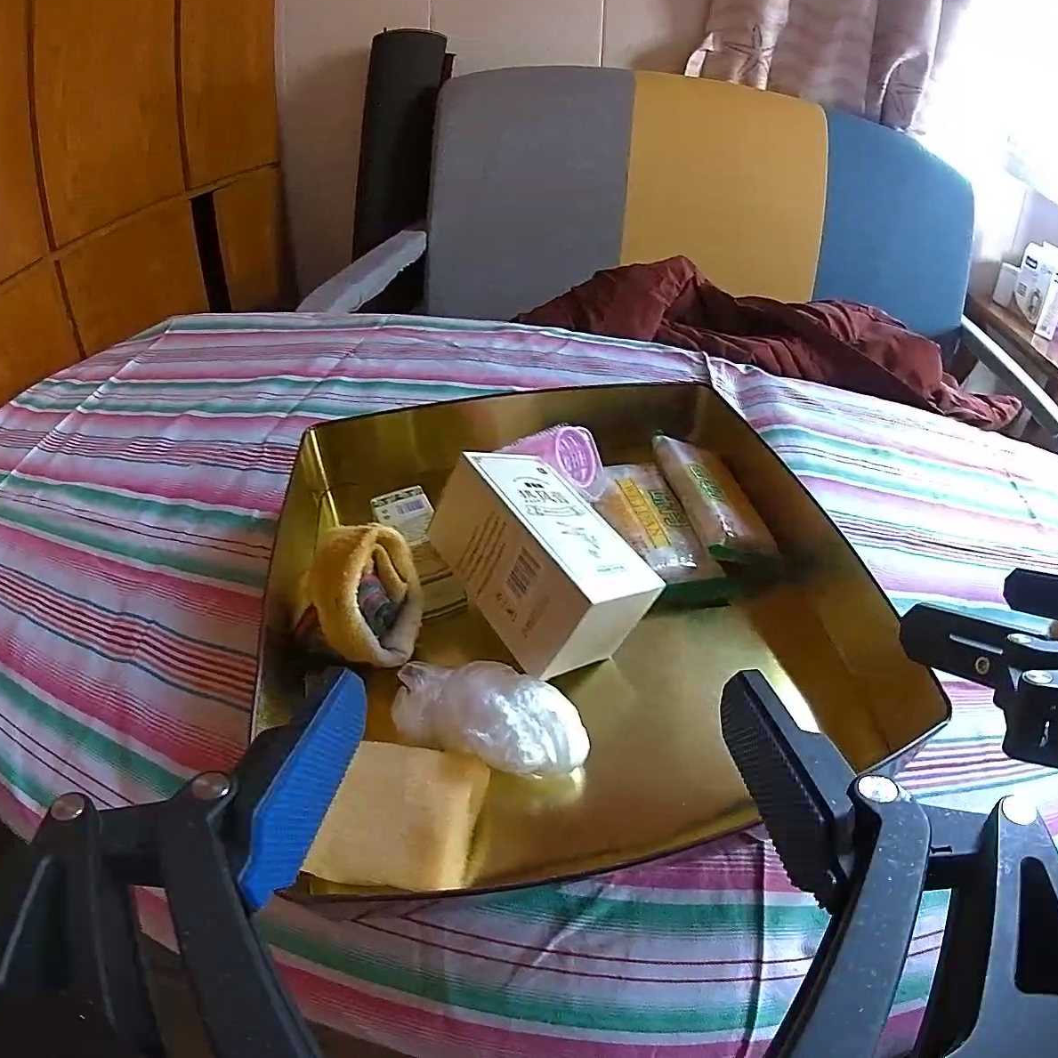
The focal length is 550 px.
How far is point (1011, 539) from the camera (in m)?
0.34
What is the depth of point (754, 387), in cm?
47.9
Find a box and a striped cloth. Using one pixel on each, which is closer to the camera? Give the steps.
Box: pixel (556, 582), depth ≈ 20.5 cm
Striped cloth: pixel (87, 545), depth ≈ 30.1 cm
Compare the depths: 20.5 < 30.1
Closer: box
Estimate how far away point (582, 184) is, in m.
0.86
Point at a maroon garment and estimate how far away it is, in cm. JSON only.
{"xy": [843, 344], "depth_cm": 55.8}
